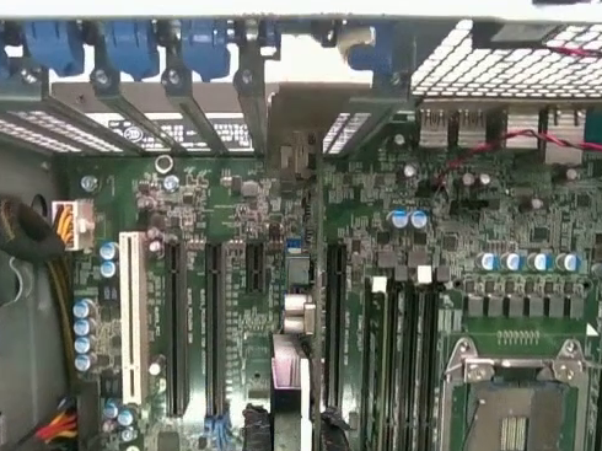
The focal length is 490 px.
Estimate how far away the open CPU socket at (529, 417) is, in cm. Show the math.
True span ≈ 7.6 cm
Opposite edges: (441, 414), (586, 419)
Span in pixels = √((586 - 441)² + (419 - 414)²) = 145 px
Depth = focal length · true span / span in pixels = 490 · 7.6 / 145 = 25.7 cm
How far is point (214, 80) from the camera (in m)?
0.131
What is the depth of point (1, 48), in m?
0.128
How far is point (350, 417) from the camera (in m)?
0.251
